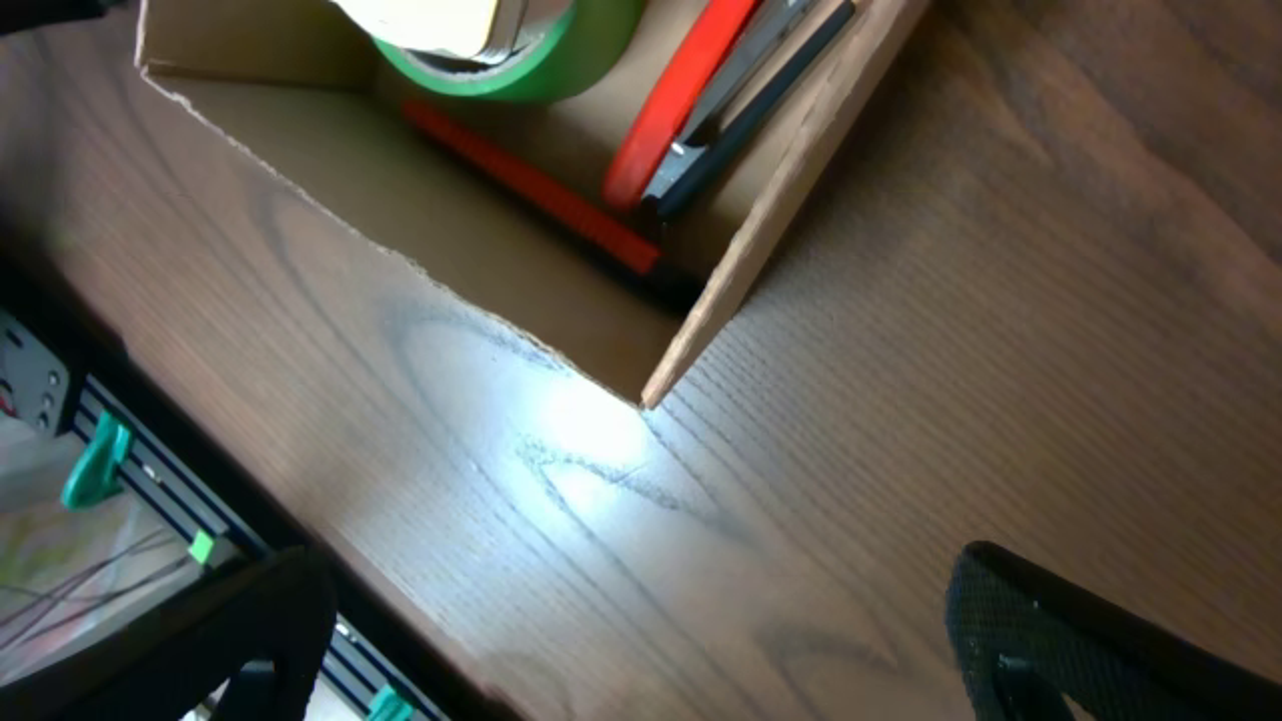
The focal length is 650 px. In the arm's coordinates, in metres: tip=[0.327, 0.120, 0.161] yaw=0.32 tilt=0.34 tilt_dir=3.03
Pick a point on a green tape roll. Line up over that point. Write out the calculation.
Green tape roll: at (571, 57)
Spot straight below the gripper: (776, 328)
Gap right in the picture ≈ -0.068 m
Gap up in the picture ≈ 0.095 m
Picture right, in the arm's axes = (cos(yaw), sin(yaw)) = (cos(0.32), sin(0.32)) = (0.949, 0.315)
Picture up, in the arm's axes = (-sin(yaw), cos(yaw)) = (-0.315, 0.949)
Move = gap right × picture right + gap up × picture up = -0.068 × (0.949, 0.315) + 0.095 × (-0.315, 0.949) = (-0.094, 0.069) m
Target = tip + move = (0.327, 0.120) + (-0.094, 0.069) = (0.233, 0.189) m
Length of the move = √((-0.094)² + 0.069²) = 0.117 m
Already lined up (within 0.02 m)? 0.117 ≥ 0.02, so no
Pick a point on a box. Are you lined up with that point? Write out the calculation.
Box: at (269, 67)
Spot straight below the gripper: (776, 328)
Gap right in the picture ≈ -0.179 m
Gap up in the picture ≈ 0.095 m
Picture right, in the arm's axes = (cos(yaw), sin(yaw)) = (cos(0.32), sin(0.32)) = (0.949, 0.315)
Picture up, in the arm's axes = (-sin(yaw), cos(yaw)) = (-0.315, 0.949)
Move = gap right × picture right + gap up × picture up = -0.179 × (0.949, 0.315) + 0.095 × (-0.315, 0.949) = (-0.200, 0.034) m
Target = tip + move = (0.327, 0.120) + (-0.200, 0.034) = (0.127, 0.154) m
Length of the move = √((-0.200)² + 0.034²) = 0.203 m
Lined up (within 0.02 m)? 0.203 ≥ 0.02, so no
